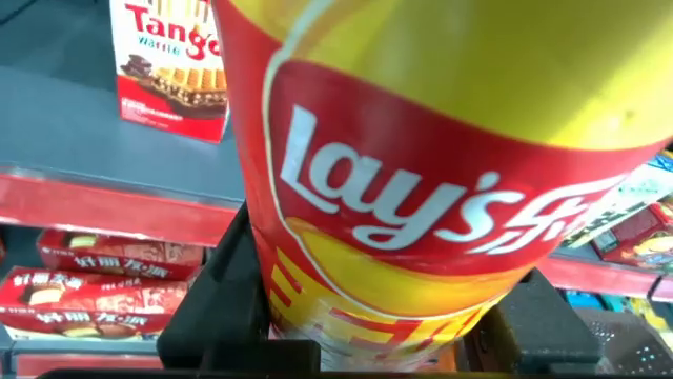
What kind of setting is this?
Store-style snack shelves
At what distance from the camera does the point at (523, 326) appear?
76 millimeters
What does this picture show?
A black gripper is holding a red and yellow Lay's canister in front of shelves stocked with packaged snacks.
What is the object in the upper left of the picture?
It is a red and white box of Tango waffle snacks.
